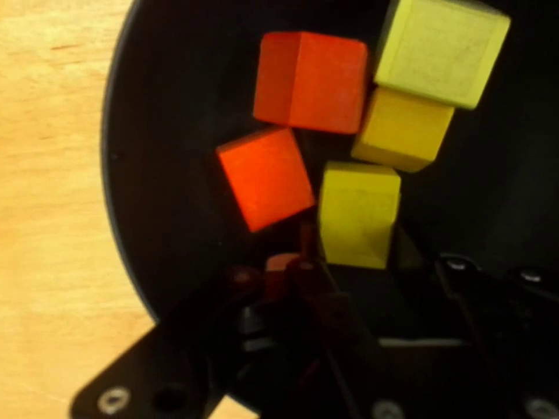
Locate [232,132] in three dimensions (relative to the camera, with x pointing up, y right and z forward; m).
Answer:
(0.029, -0.018, 0.161)

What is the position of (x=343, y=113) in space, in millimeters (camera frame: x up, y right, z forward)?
(31, 20, 136)

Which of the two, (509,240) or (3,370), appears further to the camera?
(3,370)

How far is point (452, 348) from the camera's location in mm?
94

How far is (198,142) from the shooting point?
0.518 feet

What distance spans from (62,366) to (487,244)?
20.1 cm

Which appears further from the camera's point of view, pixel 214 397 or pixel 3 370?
pixel 3 370

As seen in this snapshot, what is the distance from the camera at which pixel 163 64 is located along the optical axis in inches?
5.20

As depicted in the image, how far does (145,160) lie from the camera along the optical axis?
0.140 meters

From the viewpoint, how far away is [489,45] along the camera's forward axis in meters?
0.121

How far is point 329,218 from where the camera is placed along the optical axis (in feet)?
0.505

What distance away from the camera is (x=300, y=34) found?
0.417 ft

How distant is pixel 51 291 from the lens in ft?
0.655

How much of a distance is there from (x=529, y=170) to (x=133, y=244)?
13.9 centimetres

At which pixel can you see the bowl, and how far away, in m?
(160, 145), 0.145 m

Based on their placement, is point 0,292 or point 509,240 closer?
point 509,240

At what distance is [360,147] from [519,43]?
0.066 m

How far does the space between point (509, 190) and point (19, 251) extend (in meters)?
0.209
